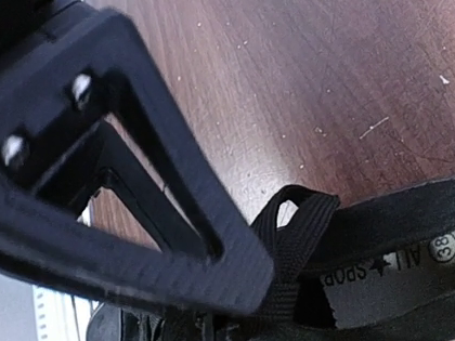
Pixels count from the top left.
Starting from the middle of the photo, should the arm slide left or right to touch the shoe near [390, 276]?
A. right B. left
A
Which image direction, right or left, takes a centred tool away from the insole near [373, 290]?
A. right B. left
B
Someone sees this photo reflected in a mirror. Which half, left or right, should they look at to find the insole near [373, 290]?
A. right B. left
B
